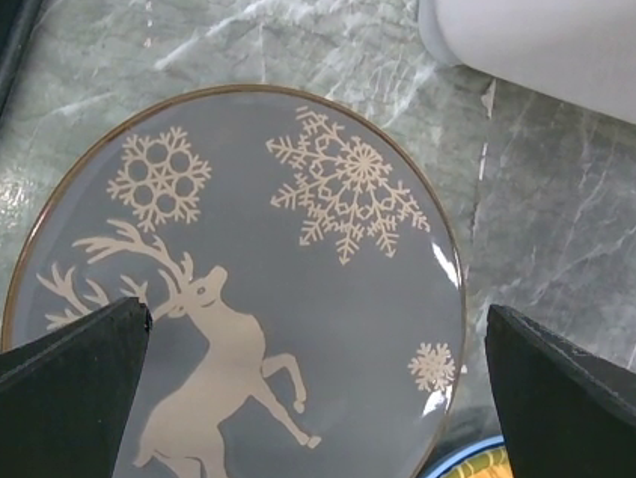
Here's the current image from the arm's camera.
- How far is the grey reindeer plate seen at (235, 332) located from pixel (627, 318) (cm)?
= 30.1
- Of pixel (317, 451) and pixel (627, 318), which lies nearer to the camera?
= pixel (317, 451)
- Measure the straight-line distance from pixel (412, 409) to pixel (151, 38). Use cm.
= 21.6
